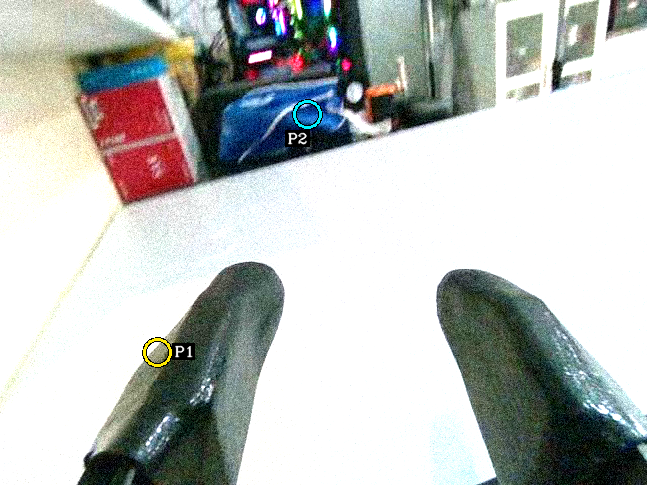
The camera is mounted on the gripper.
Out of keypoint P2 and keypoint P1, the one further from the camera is keypoint P2.
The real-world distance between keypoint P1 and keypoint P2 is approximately 86.0cm.
